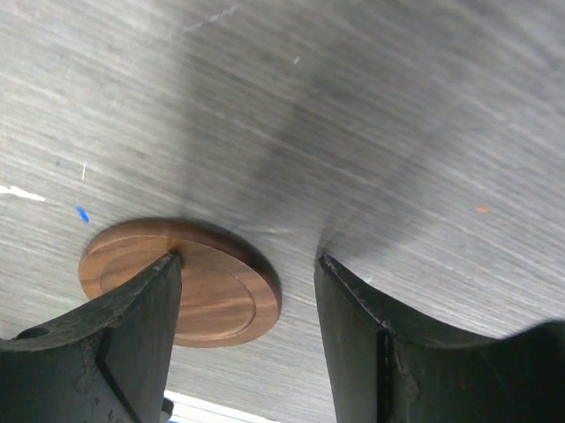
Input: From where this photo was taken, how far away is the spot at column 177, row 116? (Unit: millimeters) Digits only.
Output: 110
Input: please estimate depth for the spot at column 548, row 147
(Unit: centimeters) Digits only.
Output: 11.1
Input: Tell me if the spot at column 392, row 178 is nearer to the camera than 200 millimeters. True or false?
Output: True
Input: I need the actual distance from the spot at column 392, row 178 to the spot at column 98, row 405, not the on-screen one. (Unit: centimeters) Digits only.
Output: 9.8
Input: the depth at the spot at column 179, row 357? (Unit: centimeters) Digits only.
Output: 22.3
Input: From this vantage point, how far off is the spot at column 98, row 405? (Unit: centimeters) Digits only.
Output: 6.8
